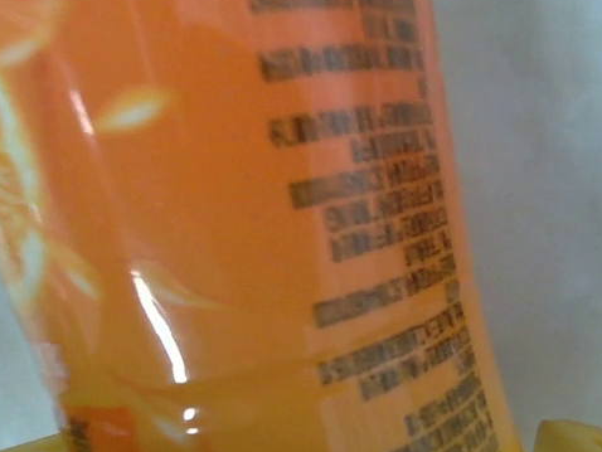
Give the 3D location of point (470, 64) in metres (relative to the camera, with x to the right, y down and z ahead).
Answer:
(0.032, -0.030, 0.093)

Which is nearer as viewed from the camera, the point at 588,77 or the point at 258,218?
the point at 258,218

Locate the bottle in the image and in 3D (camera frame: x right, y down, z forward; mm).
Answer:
[282, 266], at (-2, 4, 55)

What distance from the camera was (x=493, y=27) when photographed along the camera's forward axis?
0.09 metres

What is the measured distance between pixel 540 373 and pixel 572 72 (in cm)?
5.9

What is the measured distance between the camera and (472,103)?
93 millimetres

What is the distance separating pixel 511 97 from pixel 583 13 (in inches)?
0.76

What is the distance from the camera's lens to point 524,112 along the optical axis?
0.09m

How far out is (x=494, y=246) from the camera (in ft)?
0.31

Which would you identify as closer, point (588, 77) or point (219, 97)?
point (219, 97)

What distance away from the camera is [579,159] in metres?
0.09

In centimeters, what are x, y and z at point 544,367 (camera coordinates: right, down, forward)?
(4.9, 2.8, 9.5)

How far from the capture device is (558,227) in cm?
9.3

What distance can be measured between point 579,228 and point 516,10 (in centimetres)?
4.2

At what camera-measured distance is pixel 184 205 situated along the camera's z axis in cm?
5.4

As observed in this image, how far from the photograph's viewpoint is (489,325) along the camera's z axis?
0.10m

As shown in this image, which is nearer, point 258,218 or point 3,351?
point 258,218

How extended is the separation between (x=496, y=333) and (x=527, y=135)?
1.53 inches
